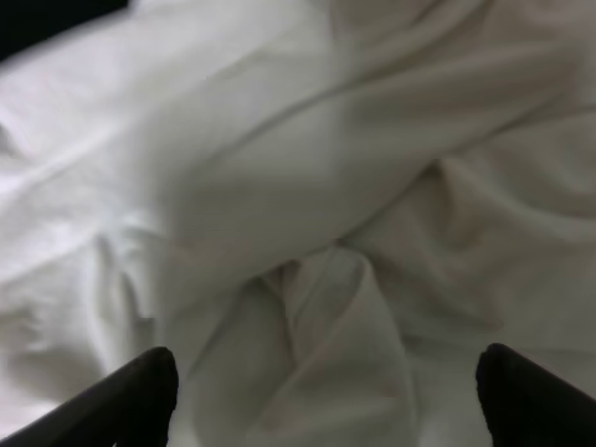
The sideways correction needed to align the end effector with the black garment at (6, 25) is 4.2 inches to the left.
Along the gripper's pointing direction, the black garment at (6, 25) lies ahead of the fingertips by 3.0 inches.
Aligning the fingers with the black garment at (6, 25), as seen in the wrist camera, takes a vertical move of 2.9 inches up.
